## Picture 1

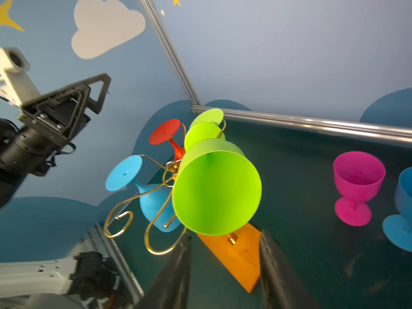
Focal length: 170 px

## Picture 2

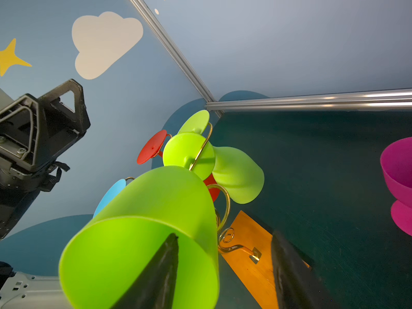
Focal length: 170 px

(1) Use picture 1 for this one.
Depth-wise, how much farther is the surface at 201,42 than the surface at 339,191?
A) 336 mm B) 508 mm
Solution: A
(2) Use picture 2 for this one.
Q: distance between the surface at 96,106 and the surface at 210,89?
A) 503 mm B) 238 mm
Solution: A
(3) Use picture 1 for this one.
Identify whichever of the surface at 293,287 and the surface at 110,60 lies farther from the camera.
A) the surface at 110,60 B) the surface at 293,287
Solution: A
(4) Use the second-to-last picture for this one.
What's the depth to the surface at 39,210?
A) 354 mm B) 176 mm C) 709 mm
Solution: C
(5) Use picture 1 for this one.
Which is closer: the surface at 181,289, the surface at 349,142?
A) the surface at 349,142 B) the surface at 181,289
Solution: B
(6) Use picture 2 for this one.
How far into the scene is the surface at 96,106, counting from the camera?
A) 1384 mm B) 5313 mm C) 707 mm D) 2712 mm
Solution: C
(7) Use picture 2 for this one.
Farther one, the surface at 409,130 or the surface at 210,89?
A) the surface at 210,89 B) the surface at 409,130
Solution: A
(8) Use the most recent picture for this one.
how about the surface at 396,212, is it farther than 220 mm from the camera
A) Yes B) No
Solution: A
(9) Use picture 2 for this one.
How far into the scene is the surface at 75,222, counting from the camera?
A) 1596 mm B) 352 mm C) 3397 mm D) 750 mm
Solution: D
